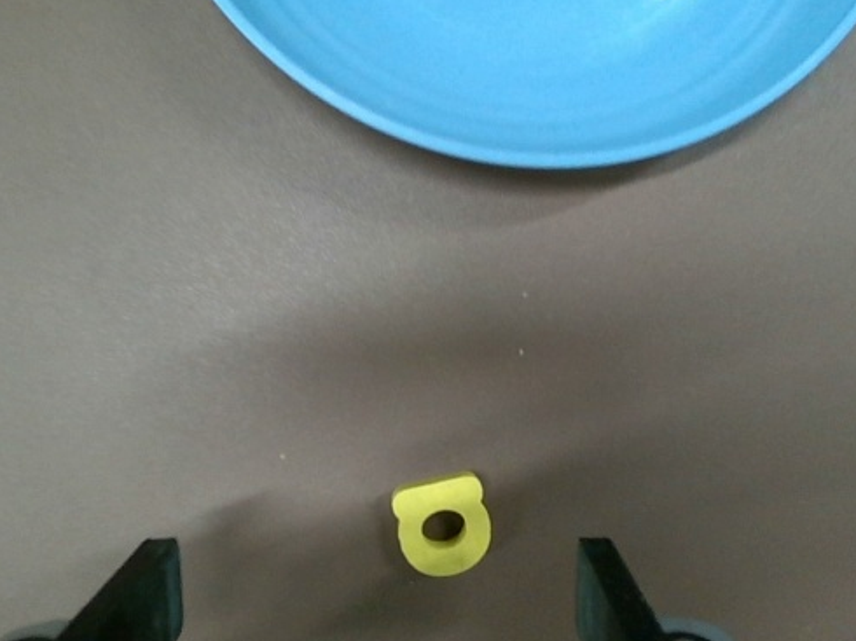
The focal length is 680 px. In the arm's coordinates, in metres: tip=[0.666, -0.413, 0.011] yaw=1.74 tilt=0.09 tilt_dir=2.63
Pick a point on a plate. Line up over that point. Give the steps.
Plate: pixel (524, 18)
Where the gripper would land: (381, 524)
Error right in the picture ≈ 0.042 m
Error up in the picture ≈ 0.140 m
Picture right, in the arm's axes = (cos(yaw), sin(yaw)) = (cos(1.74), sin(1.74)) = (-0.168, 0.986)
Picture up, in the arm's axes = (-sin(yaw), cos(yaw)) = (-0.986, -0.168)
Move = error right · picture right + error up · picture up = 0.042 · (-0.168, 0.986) + 0.140 · (-0.986, -0.168) = (-0.145, 0.018) m
New position = tip + move = (0.666, -0.413) + (-0.145, 0.018) = (0.521, -0.395) m
Length of the move = √((-0.145)² + 0.018²) = 0.146 m
Already lined up (within 0.02 m)? 0.146 ≥ 0.02, so no
